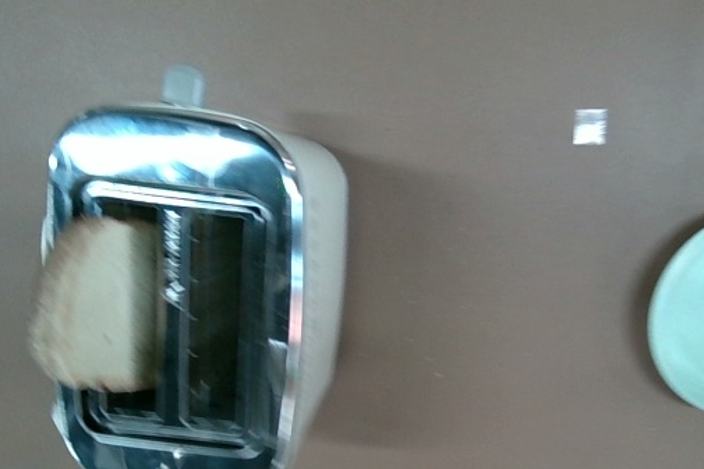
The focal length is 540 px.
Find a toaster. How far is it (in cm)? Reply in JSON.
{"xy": [244, 200], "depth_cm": 30.8}
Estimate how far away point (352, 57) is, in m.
0.458
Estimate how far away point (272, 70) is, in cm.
46.0
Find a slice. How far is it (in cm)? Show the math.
Location: (92, 328)
Edges: (94, 218), (94, 388)
Size in pixels = 388 - 218 = 170 px
Real size ≈ 9.6 cm
Distance = focal length × real size / size in pixels = 540 × 9.6 / 170 = 30.5 cm
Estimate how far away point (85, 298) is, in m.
0.289
